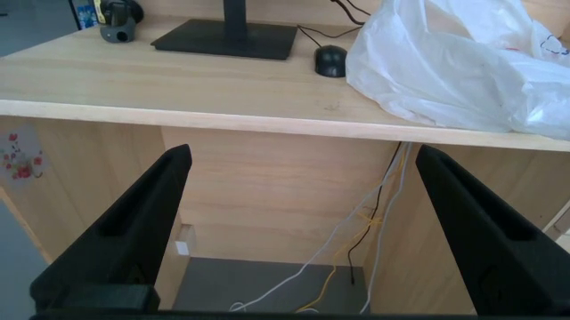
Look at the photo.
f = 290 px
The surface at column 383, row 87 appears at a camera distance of 338 mm.
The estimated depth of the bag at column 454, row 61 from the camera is 272 mm.
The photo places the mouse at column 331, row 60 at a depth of 412 mm.
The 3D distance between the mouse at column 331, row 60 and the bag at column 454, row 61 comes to 175 mm.
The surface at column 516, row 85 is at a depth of 223 mm.
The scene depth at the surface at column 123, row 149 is 644 mm.
